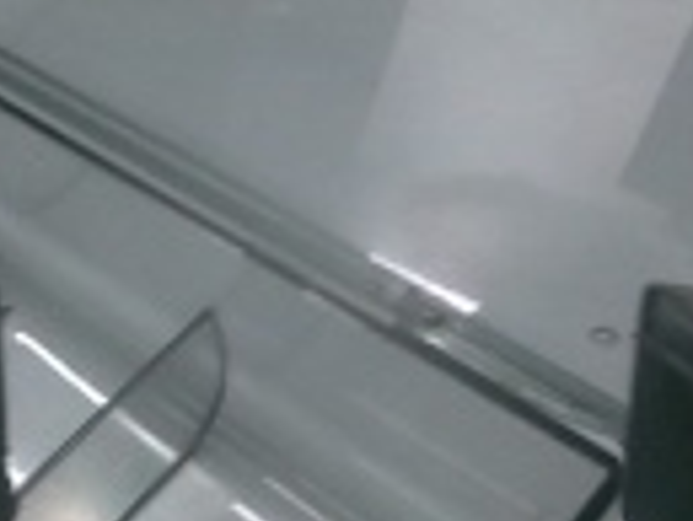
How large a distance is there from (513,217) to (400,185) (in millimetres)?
21

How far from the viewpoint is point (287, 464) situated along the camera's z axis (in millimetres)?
174

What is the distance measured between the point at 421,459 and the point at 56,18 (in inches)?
5.25

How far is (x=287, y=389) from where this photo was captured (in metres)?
0.182

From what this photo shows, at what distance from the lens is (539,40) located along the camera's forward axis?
0.753ft

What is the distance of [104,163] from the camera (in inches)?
6.12

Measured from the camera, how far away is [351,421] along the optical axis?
0.583 feet

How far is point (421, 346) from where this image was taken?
0.435 ft

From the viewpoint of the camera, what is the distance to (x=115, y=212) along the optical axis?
0.532 ft

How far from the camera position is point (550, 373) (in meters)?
0.182

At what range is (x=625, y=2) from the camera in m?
0.233

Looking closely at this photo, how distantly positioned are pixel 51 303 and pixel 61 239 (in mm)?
16

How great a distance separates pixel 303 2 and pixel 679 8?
0.239 feet

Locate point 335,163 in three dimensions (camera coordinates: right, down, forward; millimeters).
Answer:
(-3, -17, 214)

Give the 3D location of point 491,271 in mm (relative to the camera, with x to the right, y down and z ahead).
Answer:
(23, 2, 195)

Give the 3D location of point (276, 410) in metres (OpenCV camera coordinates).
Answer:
(-0.011, 0.023, 0.180)
